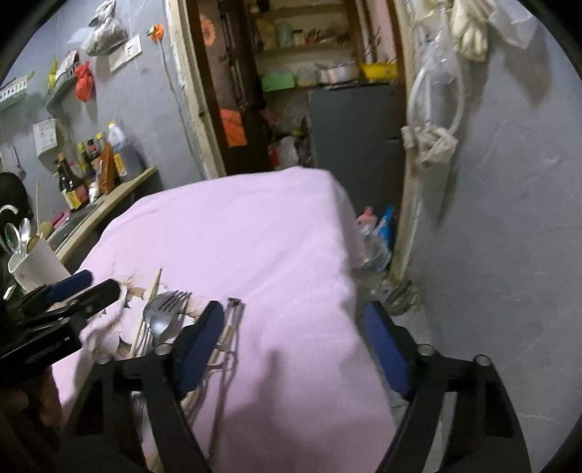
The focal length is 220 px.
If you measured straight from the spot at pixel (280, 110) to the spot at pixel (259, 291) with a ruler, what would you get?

185.4cm

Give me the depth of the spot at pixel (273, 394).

13.0cm

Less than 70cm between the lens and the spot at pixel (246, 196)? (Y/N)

Y

